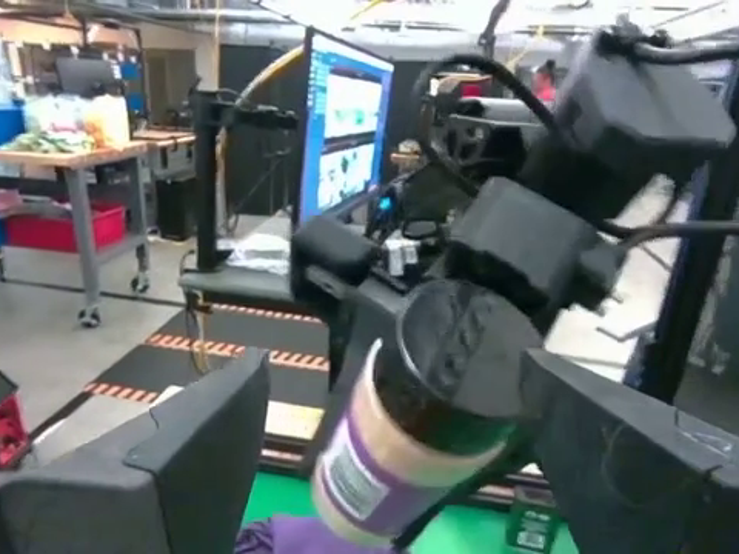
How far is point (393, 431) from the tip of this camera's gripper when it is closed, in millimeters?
38

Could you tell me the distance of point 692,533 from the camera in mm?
60

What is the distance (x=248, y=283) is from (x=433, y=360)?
1018mm

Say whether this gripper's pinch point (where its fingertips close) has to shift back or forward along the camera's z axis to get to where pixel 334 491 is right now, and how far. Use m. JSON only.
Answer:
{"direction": "forward", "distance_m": 0.060}

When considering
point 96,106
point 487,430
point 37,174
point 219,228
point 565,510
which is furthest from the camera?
point 37,174

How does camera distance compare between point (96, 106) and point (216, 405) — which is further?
point (96, 106)

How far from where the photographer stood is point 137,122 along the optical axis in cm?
535.0

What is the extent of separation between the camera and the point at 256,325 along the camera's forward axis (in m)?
3.141

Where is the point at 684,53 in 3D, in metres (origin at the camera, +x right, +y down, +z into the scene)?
(0.132, -0.094, 0.214)

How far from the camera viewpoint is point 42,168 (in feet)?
11.129

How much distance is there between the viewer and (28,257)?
403.6 cm

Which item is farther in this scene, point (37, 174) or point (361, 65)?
point (37, 174)

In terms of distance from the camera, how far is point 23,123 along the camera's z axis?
2842 mm

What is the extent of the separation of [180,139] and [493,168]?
5.422 metres

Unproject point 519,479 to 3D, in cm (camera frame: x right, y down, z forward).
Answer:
(23.0, 31.1, 76.9)

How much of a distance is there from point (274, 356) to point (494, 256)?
271.2cm

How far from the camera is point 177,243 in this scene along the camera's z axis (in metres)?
4.685

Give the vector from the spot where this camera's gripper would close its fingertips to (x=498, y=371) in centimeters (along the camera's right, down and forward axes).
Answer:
(2.9, 0.6, 2.7)

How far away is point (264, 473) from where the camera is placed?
75.9 cm

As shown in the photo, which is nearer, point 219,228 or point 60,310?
point 219,228

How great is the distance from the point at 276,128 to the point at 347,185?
0.240 m

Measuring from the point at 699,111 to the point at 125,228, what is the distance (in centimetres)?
369.9

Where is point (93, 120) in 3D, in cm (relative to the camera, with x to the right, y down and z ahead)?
(-166.5, -94.1, 292.7)

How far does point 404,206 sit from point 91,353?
2.784m

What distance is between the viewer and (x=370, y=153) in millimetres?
1505

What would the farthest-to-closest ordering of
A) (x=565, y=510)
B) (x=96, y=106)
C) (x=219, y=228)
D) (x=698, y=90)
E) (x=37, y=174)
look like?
1. (x=37, y=174)
2. (x=96, y=106)
3. (x=219, y=228)
4. (x=698, y=90)
5. (x=565, y=510)

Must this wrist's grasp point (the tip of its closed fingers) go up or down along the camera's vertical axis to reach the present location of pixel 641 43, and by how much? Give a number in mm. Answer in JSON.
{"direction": "up", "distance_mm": 122}
